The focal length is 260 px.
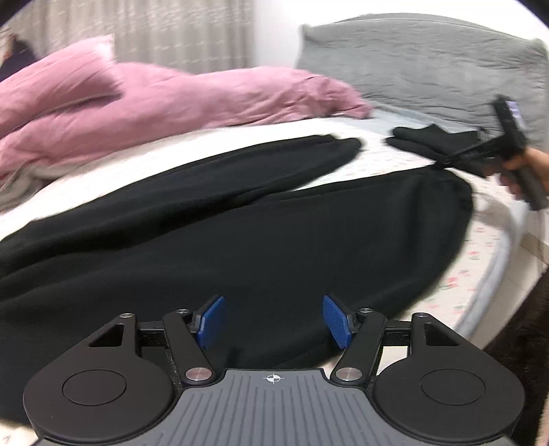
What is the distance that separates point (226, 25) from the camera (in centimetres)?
188.5

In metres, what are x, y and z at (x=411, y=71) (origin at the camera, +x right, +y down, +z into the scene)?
(0.706, -0.854, 0.979)

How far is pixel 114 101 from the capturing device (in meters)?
0.558

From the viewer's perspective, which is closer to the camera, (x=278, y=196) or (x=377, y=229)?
(x=377, y=229)

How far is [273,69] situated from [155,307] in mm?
1051

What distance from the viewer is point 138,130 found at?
0.594 meters

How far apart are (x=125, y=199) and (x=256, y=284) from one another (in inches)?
11.25

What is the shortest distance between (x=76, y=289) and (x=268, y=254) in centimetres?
19.7

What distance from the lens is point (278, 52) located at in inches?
78.03

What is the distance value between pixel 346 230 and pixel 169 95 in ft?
2.196

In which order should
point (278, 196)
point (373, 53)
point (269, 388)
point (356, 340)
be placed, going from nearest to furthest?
point (269, 388) → point (356, 340) → point (278, 196) → point (373, 53)

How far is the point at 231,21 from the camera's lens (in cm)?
187.3

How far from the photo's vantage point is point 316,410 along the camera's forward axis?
47 mm

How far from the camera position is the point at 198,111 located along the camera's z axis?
27.07 inches

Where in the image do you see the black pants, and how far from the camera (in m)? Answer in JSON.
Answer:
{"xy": [274, 240], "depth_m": 0.263}

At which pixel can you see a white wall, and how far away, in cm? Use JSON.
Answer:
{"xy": [274, 34], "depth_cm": 190.3}

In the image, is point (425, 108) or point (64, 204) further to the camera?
point (425, 108)

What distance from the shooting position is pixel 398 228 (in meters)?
0.287

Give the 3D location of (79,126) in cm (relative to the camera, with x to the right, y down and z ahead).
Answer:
(-53.6, -30.0, 49.2)
